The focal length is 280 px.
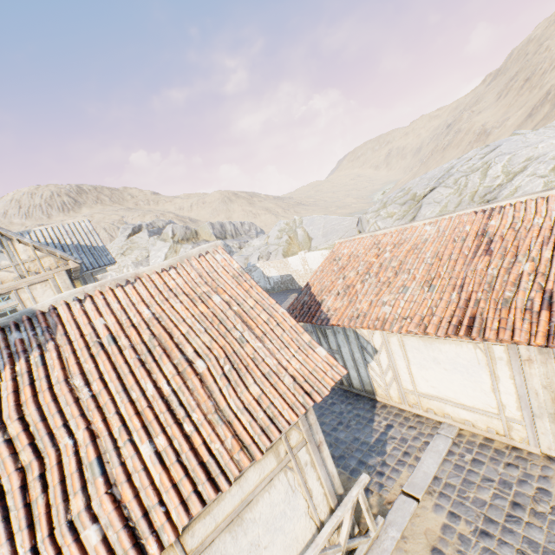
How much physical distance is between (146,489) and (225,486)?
0.98 meters

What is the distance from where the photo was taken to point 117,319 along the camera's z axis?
509cm

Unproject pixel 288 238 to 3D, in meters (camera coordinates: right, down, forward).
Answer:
(1.30, -4.62, 33.19)

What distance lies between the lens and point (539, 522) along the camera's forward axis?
14.8 ft

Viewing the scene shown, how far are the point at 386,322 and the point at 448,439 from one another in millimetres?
3149

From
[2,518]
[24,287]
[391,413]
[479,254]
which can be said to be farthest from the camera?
[24,287]

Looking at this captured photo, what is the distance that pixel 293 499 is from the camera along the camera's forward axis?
14.5ft

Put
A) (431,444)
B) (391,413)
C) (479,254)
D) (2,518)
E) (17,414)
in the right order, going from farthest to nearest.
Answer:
(391,413)
(431,444)
(479,254)
(17,414)
(2,518)

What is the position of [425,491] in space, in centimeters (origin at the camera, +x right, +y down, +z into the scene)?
(295, 426, 553)

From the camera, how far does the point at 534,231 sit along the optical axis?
18.2 ft

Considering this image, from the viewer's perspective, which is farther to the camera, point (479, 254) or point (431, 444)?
point (431, 444)

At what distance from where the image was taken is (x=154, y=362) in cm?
464

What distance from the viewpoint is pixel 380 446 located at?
271 inches

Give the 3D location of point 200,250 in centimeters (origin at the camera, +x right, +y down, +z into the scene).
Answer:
(-186, -66, 673)

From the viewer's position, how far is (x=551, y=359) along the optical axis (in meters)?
4.68

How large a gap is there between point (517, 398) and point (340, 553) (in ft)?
14.1

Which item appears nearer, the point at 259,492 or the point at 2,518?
the point at 2,518

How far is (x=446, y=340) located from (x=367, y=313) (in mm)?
1717

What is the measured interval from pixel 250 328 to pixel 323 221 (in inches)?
994

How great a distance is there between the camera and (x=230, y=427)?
4.16 meters

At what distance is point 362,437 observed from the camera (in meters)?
7.30

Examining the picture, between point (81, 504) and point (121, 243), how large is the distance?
190ft
